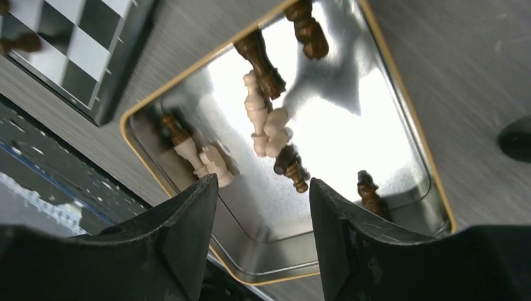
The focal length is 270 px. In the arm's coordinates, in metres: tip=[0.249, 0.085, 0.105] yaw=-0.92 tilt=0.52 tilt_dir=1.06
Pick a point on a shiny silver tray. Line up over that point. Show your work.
Shiny silver tray: pixel (352, 125)
Going straight down, the gripper lands at: (284, 134)
Gap right in the image ≈ 0.052 m
Gap up in the image ≈ 0.009 m
Image right, in the arm's axes = (cos(yaw), sin(yaw)) = (cos(-0.92), sin(-0.92)) = (0.606, -0.796)
Image up, in the arm's axes = (-sin(yaw), cos(yaw)) = (0.796, 0.606)
Move = gap right × image right + gap up × image up = 0.052 × (0.606, -0.796) + 0.009 × (0.796, 0.606) = (0.039, -0.036) m
Goal = tip + move = (0.249, 0.085) + (0.039, -0.036) = (0.288, 0.049) m
Length of the move = √(0.039² + (-0.036)²) = 0.053 m
Already lined up (within 0.02 m)? 0.053 ≥ 0.02, so no
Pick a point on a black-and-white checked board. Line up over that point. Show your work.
Black-and-white checked board: pixel (92, 31)
Going straight down, the gripper lands at: (284, 134)
Gap right in the image ≈ -0.155 m
Gap up in the image ≈ 0.075 m
Image right, in the arm's axes = (cos(yaw), sin(yaw)) = (cos(-0.92), sin(-0.92)) = (0.606, -0.796)
Image up, in the arm's axes = (-sin(yaw), cos(yaw)) = (0.796, 0.606)
Move = gap right × image right + gap up × image up = -0.155 × (0.606, -0.796) + 0.075 × (0.796, 0.606) = (-0.034, 0.169) m
Goal = tip + move = (0.249, 0.085) + (-0.034, 0.169) = (0.215, 0.254) m
Length of the move = √((-0.034)² + 0.169²) = 0.172 m
Already lined up (within 0.02 m)? 0.172 ≥ 0.02, so no
